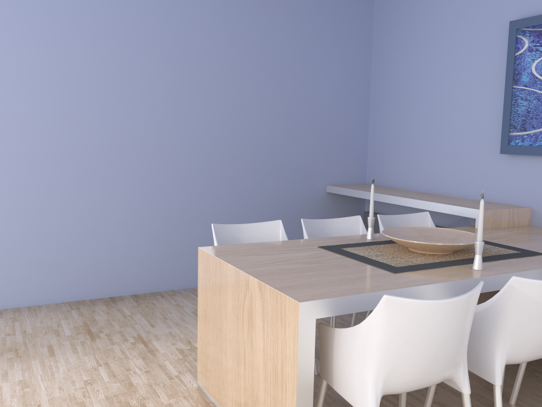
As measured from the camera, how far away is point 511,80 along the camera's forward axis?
3.71 meters

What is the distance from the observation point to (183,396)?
8.78ft

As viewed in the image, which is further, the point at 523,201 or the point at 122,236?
the point at 122,236

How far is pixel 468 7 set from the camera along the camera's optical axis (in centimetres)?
411

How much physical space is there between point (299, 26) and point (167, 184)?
181 centimetres

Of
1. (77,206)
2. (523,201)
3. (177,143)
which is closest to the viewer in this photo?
(523,201)

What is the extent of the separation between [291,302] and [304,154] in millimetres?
3146

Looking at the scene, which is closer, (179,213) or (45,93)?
(45,93)

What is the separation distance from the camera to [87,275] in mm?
4169

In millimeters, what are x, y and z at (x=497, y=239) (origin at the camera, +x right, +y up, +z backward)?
(1310, -206, -3150)

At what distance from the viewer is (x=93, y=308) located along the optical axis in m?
3.99

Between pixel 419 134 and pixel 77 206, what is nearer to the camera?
pixel 77 206

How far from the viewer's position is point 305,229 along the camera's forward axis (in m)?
3.29

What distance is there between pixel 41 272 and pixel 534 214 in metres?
3.52

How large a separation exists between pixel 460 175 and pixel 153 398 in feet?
9.31

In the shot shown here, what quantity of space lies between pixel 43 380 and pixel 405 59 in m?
3.73

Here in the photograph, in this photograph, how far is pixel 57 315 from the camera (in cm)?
381

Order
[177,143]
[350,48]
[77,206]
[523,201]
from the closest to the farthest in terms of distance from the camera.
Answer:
[523,201], [77,206], [177,143], [350,48]

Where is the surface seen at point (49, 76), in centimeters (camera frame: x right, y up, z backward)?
(-158, 91, -388)

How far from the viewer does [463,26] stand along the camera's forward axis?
4.15 m

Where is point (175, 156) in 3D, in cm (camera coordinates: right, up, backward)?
(-77, 38, -438)

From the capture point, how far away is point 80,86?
3986 mm

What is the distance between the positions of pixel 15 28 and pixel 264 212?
2.38 m
